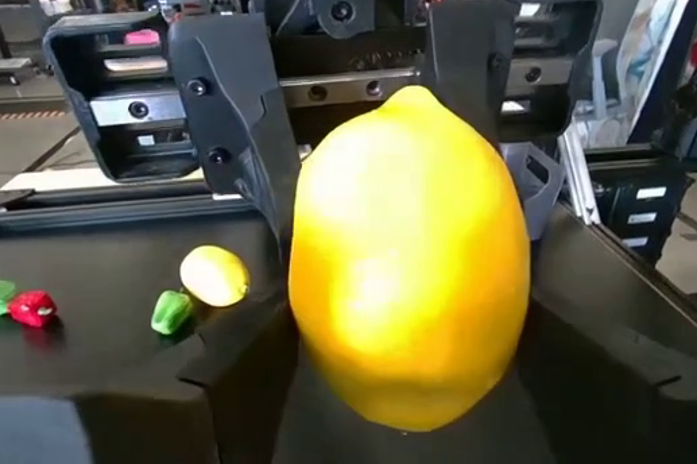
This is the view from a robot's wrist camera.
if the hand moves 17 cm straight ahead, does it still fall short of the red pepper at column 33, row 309 Yes.
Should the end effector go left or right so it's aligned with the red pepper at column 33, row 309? left
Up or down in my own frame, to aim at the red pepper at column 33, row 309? down
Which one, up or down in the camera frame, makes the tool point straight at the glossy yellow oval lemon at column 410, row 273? up
